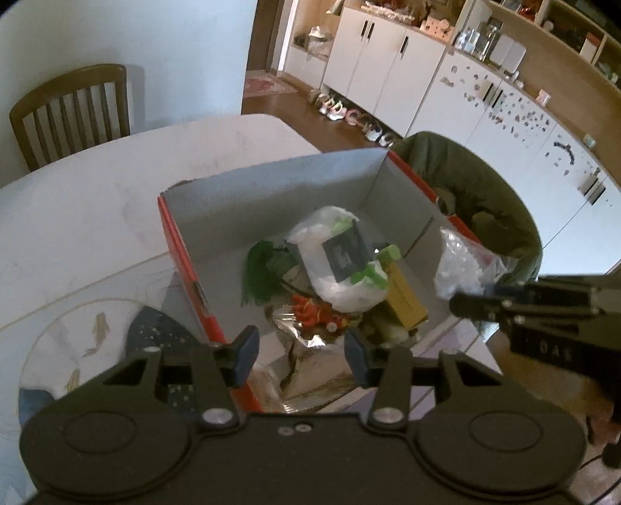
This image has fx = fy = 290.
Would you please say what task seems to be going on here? Sorting or clearing items from a box.
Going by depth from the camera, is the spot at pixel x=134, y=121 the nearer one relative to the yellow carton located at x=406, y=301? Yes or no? no
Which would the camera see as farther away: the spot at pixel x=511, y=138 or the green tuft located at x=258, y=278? the spot at pixel x=511, y=138
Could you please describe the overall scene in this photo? The photo shows an indoor room where an open container with assorted small items sits at a pale table, with black robotic grippers in the foreground. A wooden seat stands by the wall at the upper left. White cabinets run along the right side, with several pairs of shoes on the floor near them.
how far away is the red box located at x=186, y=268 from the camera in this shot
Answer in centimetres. 18.8 cm
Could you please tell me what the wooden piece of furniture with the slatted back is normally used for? Sitting on.
